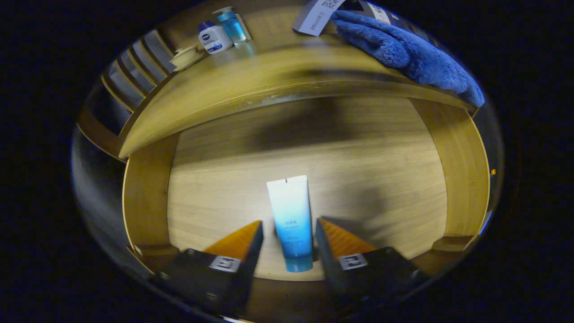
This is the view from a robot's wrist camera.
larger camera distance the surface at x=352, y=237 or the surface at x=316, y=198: the surface at x=316, y=198
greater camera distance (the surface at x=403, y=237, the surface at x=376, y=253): the surface at x=403, y=237
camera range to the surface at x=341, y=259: 6.6 centimeters
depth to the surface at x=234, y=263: 6.1 centimeters
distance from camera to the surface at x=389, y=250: 6.3 centimeters
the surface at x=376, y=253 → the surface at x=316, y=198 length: 12.4 centimeters
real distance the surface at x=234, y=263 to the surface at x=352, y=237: 9.0 centimeters
